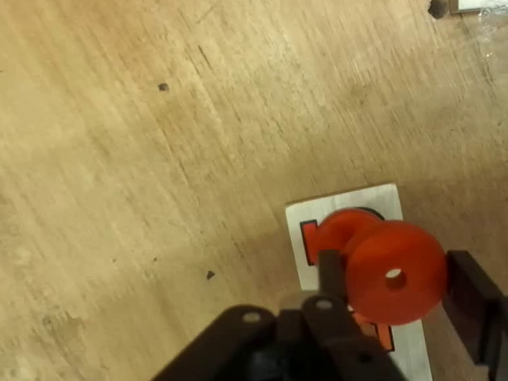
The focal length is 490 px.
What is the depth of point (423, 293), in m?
0.161
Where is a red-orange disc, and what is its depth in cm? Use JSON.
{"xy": [392, 253], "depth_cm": 16.0}
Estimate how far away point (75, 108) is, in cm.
22.9
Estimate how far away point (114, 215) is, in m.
0.236
